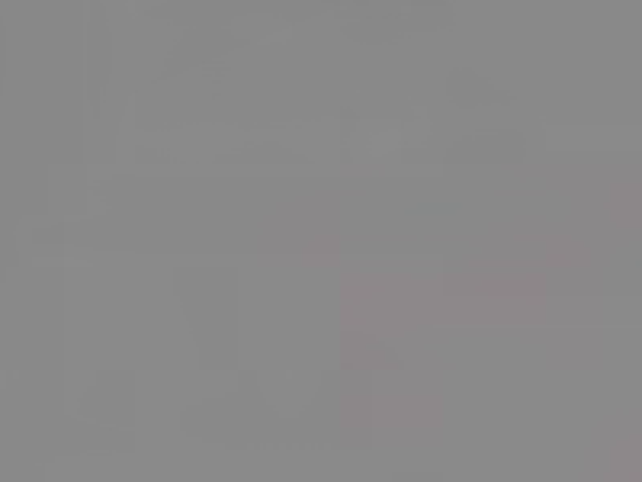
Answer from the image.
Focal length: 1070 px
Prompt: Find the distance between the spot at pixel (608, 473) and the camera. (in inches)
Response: The spot at pixel (608, 473) sits about 18.6 in away.

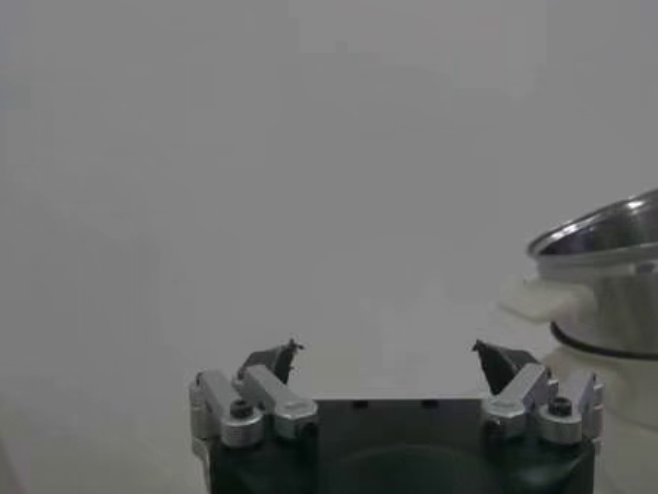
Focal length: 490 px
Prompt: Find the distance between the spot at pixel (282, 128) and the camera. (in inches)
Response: The spot at pixel (282, 128) sits about 22.0 in away.

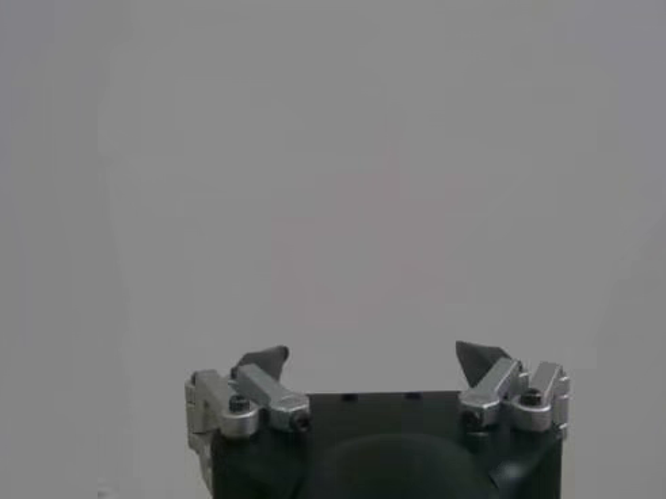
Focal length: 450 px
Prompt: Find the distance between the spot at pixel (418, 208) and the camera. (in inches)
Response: The spot at pixel (418, 208) sits about 17.3 in away.

